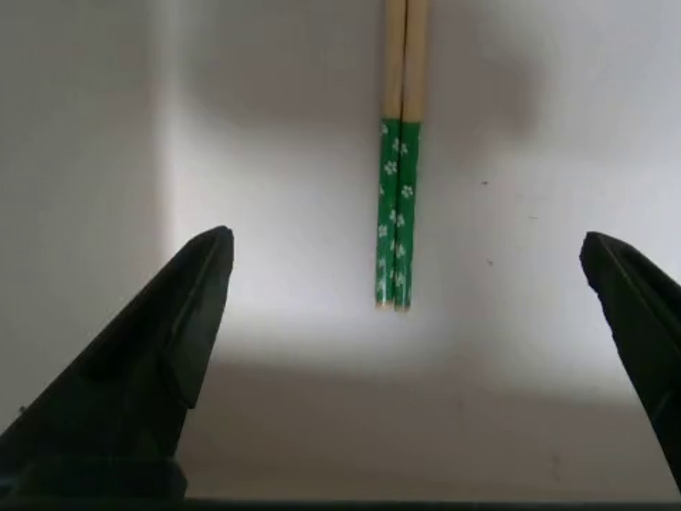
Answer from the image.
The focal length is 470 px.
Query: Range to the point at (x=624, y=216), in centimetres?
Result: 18.0 centimetres
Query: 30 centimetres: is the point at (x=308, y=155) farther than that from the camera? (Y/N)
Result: N
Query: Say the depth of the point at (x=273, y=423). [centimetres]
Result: 24.3 centimetres
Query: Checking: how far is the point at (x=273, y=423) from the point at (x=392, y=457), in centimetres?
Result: 6.5 centimetres
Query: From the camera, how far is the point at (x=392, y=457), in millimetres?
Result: 244 millimetres
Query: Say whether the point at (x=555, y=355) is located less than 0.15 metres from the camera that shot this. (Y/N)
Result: N
